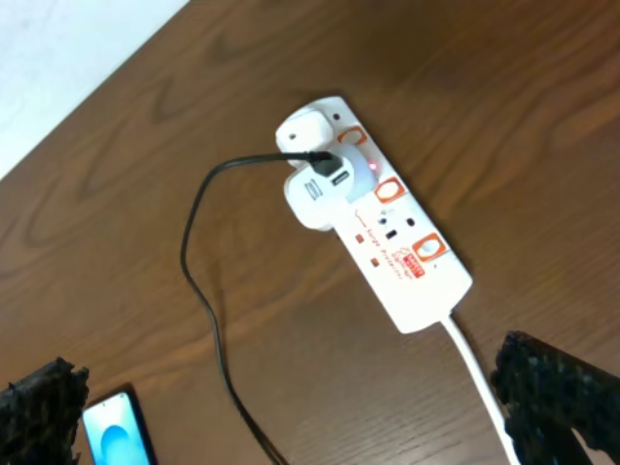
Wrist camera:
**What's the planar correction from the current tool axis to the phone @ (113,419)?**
16.8 cm to the left, 29.0 cm down

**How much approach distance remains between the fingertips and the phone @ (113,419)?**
24.3 cm

